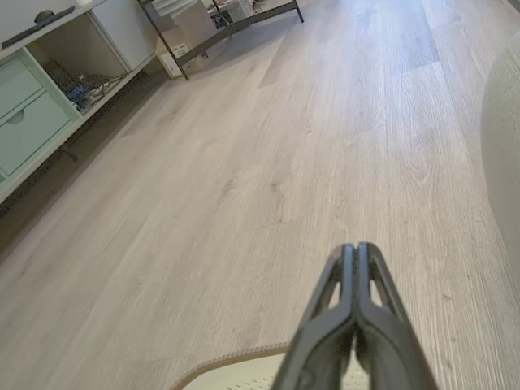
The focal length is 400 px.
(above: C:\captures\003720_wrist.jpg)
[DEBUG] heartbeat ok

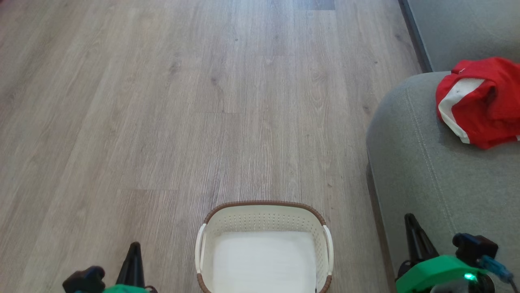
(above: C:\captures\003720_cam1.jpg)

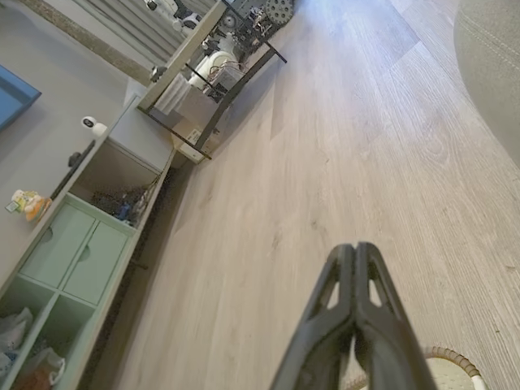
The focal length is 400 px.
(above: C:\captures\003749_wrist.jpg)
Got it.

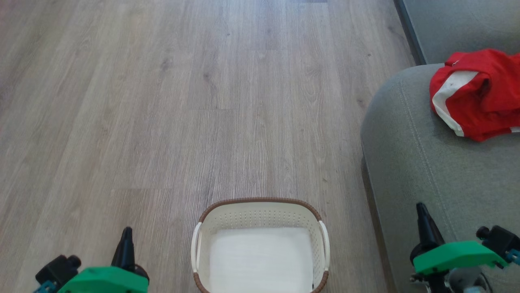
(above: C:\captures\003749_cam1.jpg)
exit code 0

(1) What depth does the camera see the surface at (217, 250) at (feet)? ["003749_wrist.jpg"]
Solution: 5.2 feet
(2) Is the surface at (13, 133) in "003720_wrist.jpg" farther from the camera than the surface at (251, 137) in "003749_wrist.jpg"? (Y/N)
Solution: N
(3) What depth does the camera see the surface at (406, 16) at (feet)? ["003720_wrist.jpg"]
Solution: 5.4 feet
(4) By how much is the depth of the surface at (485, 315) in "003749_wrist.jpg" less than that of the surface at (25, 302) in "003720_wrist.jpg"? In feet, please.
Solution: 2.4 feet
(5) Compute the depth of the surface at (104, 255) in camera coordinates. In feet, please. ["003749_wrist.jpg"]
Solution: 6.2 feet
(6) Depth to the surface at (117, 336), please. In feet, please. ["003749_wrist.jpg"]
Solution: 6.6 feet
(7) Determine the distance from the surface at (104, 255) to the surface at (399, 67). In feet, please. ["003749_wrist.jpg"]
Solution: 4.6 feet
